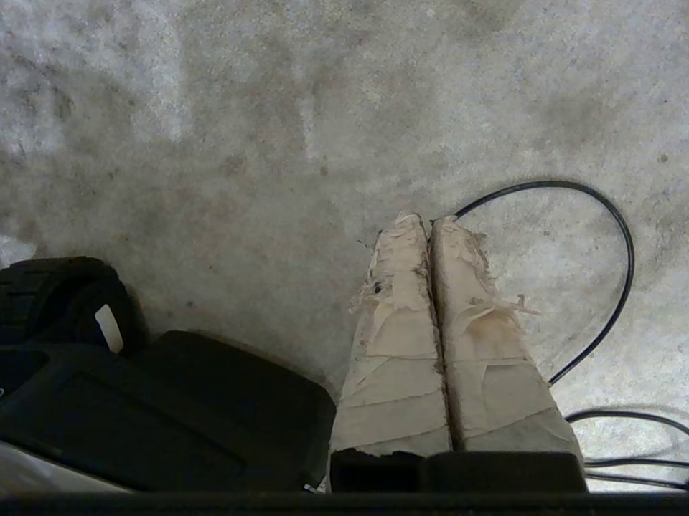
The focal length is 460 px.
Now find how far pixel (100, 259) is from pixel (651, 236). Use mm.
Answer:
538 millimeters
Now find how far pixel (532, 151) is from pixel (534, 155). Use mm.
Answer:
3 millimeters
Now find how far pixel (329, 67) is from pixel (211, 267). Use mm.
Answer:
226 millimeters
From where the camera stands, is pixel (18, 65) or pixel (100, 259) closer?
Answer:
pixel (18, 65)
